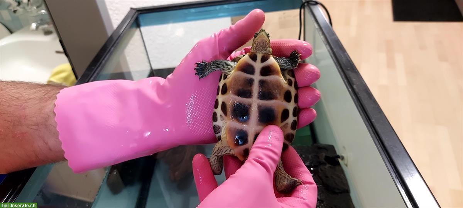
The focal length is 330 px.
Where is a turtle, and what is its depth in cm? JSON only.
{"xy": [252, 103], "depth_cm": 34.2}
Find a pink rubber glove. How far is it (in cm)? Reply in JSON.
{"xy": [156, 105], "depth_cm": 38.3}
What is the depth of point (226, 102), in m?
0.348
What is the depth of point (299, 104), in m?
0.362
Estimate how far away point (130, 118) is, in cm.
37.1
